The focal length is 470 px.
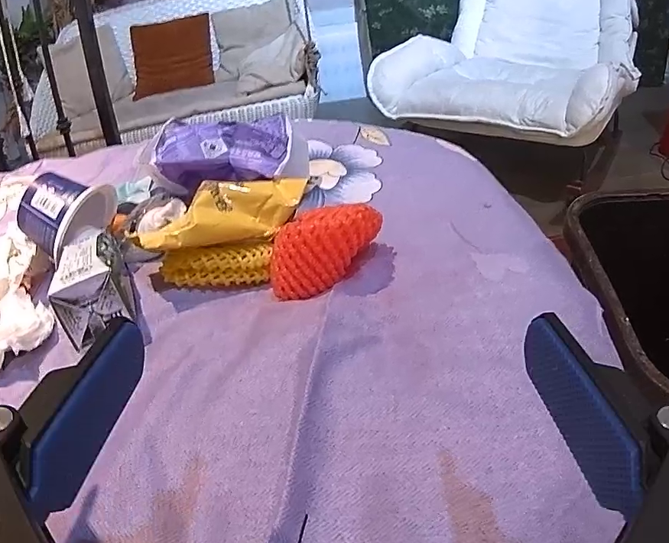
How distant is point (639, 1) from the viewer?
1.894 m

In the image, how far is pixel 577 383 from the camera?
83 millimetres

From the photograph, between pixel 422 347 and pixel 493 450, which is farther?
pixel 422 347

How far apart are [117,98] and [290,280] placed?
181.5 cm

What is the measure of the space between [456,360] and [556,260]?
11.6 cm

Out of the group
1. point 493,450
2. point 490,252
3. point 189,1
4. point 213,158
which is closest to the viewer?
point 493,450

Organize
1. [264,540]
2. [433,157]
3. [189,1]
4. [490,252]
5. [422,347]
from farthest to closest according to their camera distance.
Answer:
[189,1] > [433,157] > [490,252] > [422,347] > [264,540]

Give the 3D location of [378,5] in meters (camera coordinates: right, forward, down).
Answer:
(0.215, 1.980, -1.253)

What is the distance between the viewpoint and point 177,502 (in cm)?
17.9

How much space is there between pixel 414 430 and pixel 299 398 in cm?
5.8

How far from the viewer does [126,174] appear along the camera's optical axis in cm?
52.2

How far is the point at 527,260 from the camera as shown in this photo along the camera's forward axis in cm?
28.7

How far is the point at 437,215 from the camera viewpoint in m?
0.363

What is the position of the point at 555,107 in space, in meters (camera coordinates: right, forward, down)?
(0.570, 1.059, -0.401)

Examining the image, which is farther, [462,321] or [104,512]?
[462,321]

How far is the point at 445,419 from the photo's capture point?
20.1 cm

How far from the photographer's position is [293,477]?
18.5cm

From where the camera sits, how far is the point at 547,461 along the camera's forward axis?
17.2 centimetres

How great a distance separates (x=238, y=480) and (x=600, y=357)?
0.610ft

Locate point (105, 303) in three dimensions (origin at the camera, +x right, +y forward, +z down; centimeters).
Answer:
(-13.5, 25.8, 2.3)

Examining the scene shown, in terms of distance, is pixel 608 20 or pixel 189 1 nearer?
pixel 608 20

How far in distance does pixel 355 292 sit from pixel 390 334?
0.050m

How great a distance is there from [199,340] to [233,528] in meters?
0.132
